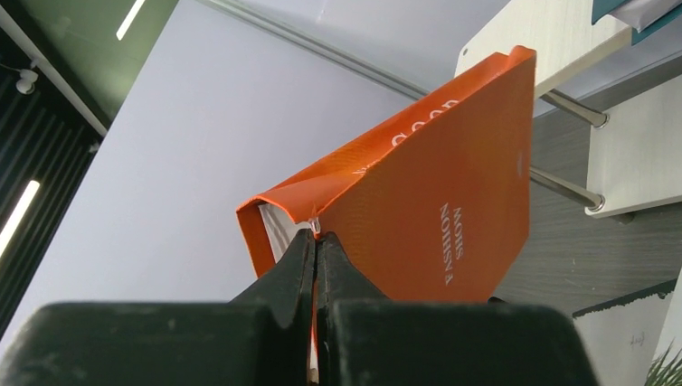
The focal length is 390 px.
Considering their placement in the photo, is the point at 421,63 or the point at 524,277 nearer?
the point at 524,277

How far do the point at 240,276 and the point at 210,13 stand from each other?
0.640m

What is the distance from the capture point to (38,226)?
9.301ft

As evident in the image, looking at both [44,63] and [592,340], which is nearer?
[592,340]

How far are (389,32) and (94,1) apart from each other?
1.417m

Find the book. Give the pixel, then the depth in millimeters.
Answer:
(433,202), 179 millimeters

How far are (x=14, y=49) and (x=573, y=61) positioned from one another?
2495 millimetres

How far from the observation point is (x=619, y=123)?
666mm

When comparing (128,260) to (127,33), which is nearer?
(128,260)

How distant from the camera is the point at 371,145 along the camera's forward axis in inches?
6.64

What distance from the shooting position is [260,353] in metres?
0.039

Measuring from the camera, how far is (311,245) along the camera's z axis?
0.123 meters

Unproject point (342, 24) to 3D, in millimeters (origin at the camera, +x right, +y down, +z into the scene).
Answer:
(3, -395, 914)

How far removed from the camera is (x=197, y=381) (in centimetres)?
2.9

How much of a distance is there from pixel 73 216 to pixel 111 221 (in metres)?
0.075

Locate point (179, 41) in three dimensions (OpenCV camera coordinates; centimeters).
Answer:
(-38.5, -36.2, 90.7)

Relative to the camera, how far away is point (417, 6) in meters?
0.793

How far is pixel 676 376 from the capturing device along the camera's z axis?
0.444 meters
